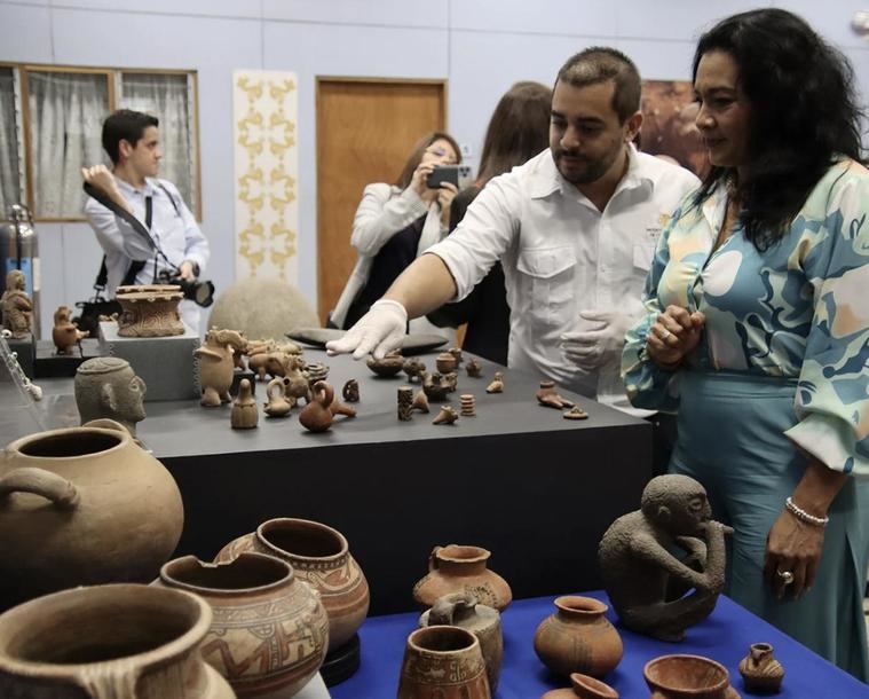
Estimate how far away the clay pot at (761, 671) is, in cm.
168.4
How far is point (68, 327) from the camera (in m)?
3.186
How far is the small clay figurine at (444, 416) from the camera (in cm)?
217.8
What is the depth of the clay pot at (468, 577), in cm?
180.4
